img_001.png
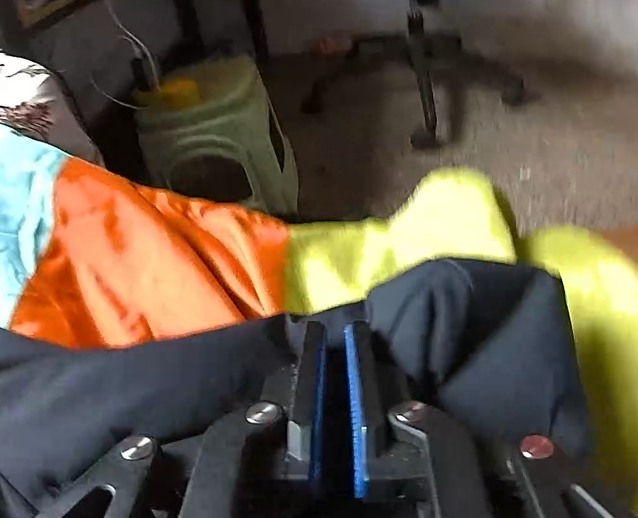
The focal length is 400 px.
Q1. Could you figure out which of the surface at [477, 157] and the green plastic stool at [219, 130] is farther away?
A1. the surface at [477, 157]

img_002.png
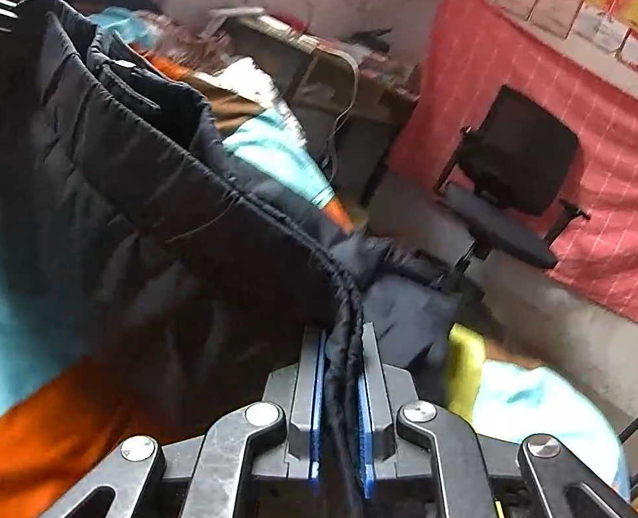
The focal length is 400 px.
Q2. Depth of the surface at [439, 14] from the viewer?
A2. 157.6 cm

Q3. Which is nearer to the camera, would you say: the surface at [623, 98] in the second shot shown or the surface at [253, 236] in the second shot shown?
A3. the surface at [253, 236] in the second shot shown

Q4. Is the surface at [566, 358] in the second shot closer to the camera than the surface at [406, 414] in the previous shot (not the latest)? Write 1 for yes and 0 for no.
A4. 0

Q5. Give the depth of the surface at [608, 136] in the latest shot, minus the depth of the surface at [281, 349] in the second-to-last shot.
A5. 124.7 cm

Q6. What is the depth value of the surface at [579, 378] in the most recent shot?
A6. 166.0 cm

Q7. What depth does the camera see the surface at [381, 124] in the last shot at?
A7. 162.8 cm

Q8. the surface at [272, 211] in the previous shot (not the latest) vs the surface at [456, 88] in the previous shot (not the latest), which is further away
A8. the surface at [456, 88] in the previous shot (not the latest)

